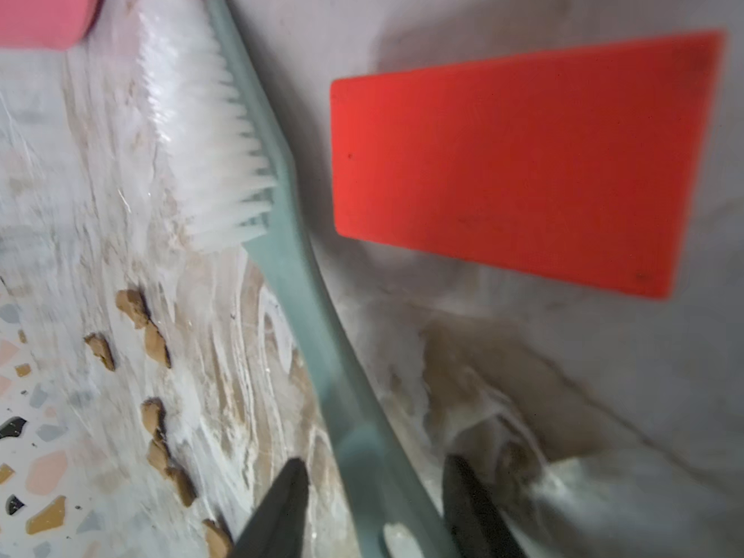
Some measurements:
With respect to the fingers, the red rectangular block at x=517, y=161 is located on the right.
